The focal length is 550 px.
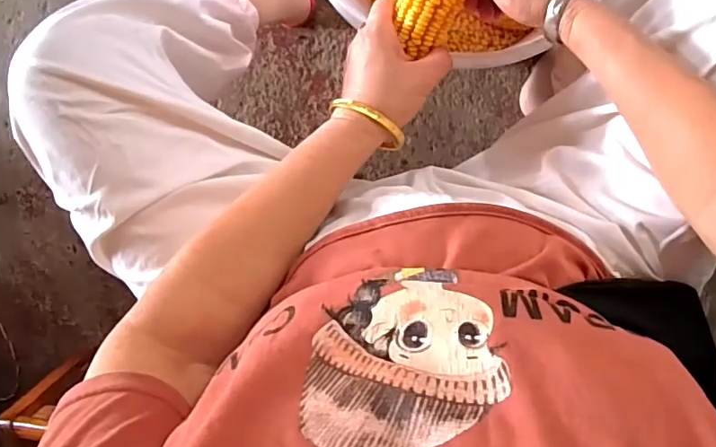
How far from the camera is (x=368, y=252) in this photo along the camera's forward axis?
1.135 feet

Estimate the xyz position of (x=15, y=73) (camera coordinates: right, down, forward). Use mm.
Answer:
(-323, -139, 432)

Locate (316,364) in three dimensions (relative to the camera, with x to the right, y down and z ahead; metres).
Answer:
(-0.020, 0.065, 0.248)

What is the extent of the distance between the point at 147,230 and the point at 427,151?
51.1cm

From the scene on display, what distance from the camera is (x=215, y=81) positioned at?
1.970 ft

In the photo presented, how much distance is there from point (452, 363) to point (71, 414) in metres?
0.207

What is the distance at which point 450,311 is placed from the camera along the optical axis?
26.1 cm

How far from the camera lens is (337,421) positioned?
8.50 inches

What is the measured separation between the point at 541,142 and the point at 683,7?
17.2 centimetres

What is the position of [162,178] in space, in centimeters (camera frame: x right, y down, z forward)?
(-16.3, -3.8, 44.1)

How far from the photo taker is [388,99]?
1.324 feet

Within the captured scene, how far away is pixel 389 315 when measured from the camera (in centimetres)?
26.8

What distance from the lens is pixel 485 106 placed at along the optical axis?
815 mm

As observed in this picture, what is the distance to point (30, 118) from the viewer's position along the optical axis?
1.422 feet

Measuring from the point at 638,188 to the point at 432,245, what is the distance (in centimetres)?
17.3

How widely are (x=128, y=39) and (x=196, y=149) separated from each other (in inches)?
5.09

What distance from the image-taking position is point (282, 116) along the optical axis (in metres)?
0.879
